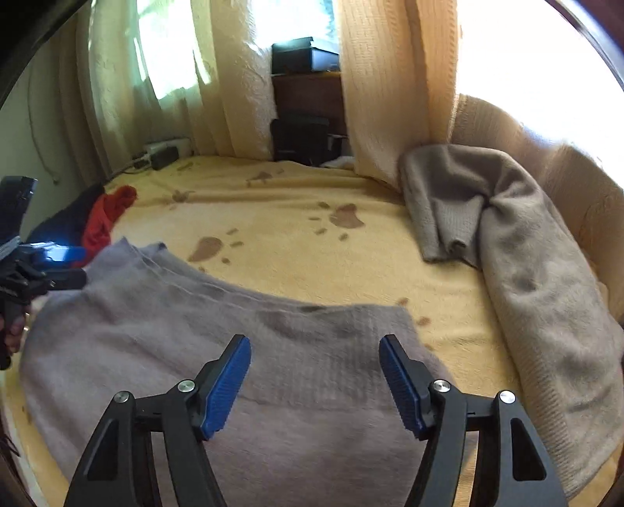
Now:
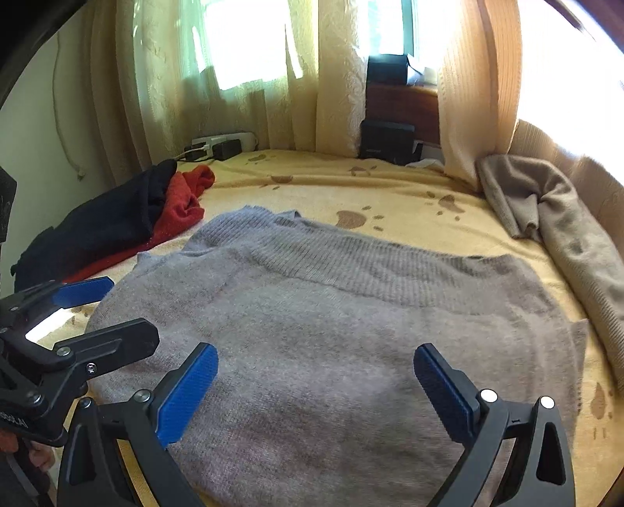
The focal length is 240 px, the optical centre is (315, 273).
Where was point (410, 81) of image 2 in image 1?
[319, 66]
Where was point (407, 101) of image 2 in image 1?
[323, 89]
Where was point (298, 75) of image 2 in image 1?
[206, 80]
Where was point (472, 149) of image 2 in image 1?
[393, 141]
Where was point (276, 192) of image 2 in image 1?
[169, 213]
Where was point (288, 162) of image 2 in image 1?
[203, 172]
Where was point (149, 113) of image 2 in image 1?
[104, 124]
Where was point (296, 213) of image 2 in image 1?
[162, 245]
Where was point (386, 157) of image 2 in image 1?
[300, 158]
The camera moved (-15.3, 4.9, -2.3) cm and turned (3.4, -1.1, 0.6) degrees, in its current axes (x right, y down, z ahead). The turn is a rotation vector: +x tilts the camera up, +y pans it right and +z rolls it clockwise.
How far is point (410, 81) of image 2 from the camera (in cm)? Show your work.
Same point in image 1: (319, 66)
Lens distortion: too large to triangulate
Depth ≈ 28.2 cm
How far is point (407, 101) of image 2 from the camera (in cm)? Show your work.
Same point in image 1: (323, 89)
Lens distortion: too large to triangulate
Depth ≈ 31.6 cm
